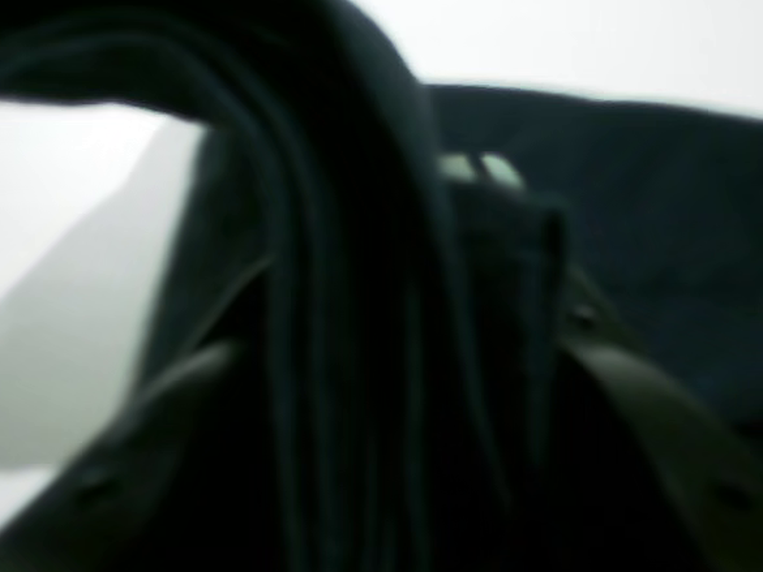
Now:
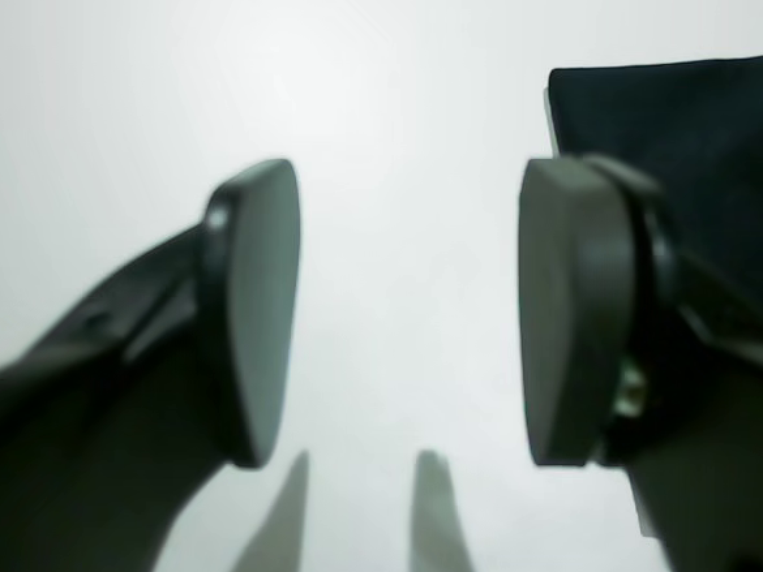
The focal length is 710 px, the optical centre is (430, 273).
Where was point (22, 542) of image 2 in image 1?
on the gripper
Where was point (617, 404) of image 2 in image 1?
on the gripper
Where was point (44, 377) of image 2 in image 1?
on the gripper
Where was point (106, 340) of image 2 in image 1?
on the gripper
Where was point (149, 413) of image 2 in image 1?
on the gripper
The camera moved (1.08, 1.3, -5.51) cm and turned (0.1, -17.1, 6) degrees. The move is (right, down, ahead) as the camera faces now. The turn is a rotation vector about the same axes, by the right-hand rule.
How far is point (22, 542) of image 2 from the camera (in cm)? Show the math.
Same point in image 1: it moves with the camera, so can't triangulate
Estimated depth: about 6.2 cm
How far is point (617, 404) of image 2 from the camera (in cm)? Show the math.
Same point in image 1: it moves with the camera, so can't triangulate
Estimated depth: about 8.9 cm
